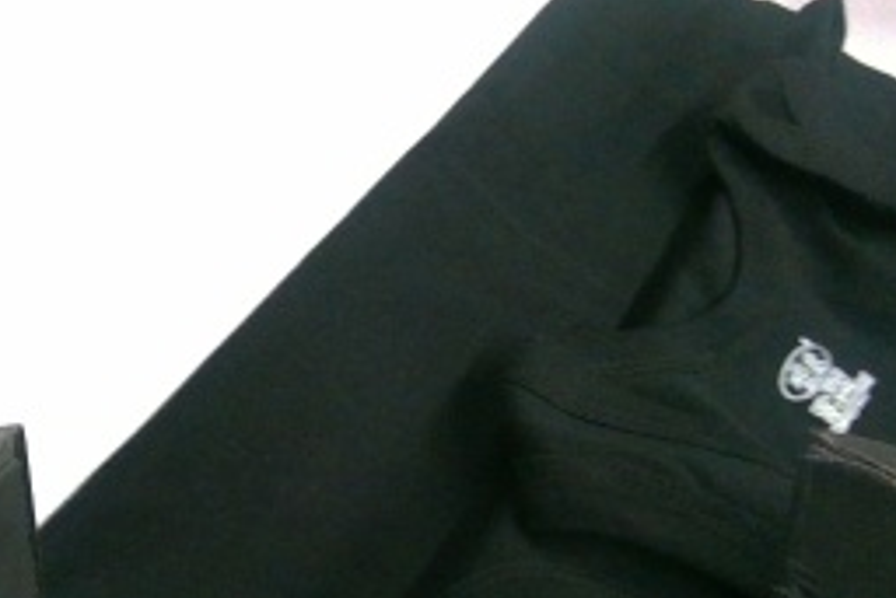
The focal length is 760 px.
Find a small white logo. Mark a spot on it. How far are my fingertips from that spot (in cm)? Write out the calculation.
Where the fingertips would meet: at (404, 452), depth ≈ 11.4 cm
Small white logo: at (810, 379), depth ≈ 22.0 cm
Ahead = object depth - fingertip depth = 22.0 - 11.4 = 10.6 cm
Right of the fingertips ≈ 12.7 cm
Down from the fingertips ≈ -1.4 cm
Total distance = sqrt(ahead^2 + right^2 + down^2) = sqrt(10.6^2 + 12.7^2 + (-1.4)^2) = 16.6 cm
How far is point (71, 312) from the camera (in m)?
0.212
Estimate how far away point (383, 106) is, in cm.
26.5
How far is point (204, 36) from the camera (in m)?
0.268
